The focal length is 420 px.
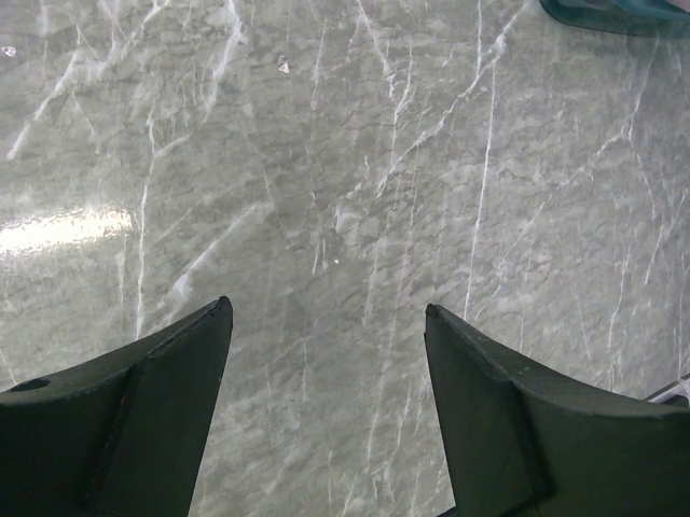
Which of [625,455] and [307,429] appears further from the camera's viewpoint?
[307,429]

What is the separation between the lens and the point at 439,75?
1.283ft

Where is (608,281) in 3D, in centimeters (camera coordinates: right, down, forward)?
(30.9, 2.4, 48.8)

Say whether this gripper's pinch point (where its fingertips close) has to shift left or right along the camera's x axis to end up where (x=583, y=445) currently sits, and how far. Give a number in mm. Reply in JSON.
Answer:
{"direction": "right", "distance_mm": 36}

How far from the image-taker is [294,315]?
33.5 cm

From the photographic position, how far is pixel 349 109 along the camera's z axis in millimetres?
354

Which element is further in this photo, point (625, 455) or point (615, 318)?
point (615, 318)

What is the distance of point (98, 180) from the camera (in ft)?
0.92

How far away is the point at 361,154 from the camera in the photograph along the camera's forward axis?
35.8 cm

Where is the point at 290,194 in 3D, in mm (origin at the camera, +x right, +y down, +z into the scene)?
(-42, -53, 333)

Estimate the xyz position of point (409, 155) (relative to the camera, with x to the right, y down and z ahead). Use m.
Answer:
(0.059, -0.095, 0.377)

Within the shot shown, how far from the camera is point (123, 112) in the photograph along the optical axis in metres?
0.28

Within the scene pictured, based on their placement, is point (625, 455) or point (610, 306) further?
point (610, 306)

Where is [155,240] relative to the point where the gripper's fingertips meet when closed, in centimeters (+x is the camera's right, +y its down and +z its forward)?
(-12.5, -3.2, 14.4)

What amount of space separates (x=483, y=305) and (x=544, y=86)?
245mm

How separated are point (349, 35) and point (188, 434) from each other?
34.3cm

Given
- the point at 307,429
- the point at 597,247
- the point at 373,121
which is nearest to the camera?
the point at 307,429

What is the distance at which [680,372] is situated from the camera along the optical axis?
1.795 ft

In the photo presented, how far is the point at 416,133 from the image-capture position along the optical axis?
381mm

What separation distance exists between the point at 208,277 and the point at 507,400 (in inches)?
10.35

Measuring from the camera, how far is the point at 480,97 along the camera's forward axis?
41.1cm

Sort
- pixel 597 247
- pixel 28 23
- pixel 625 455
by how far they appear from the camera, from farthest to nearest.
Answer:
pixel 597 247 → pixel 28 23 → pixel 625 455

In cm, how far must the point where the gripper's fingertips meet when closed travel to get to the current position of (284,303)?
18.7

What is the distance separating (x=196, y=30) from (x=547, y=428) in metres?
0.34

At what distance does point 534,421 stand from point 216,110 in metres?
0.30

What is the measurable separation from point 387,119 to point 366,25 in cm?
8.1

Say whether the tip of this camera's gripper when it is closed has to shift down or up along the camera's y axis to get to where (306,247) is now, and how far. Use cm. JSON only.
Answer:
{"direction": "up", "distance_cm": 2.9}
